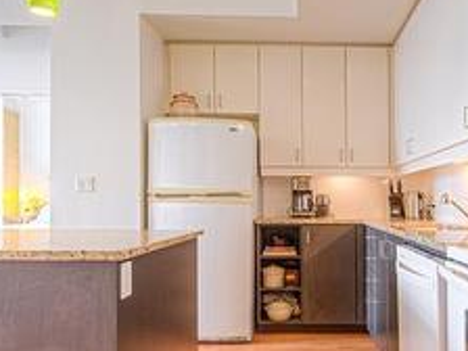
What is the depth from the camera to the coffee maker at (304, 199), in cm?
476.0
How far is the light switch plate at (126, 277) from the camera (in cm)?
178.9
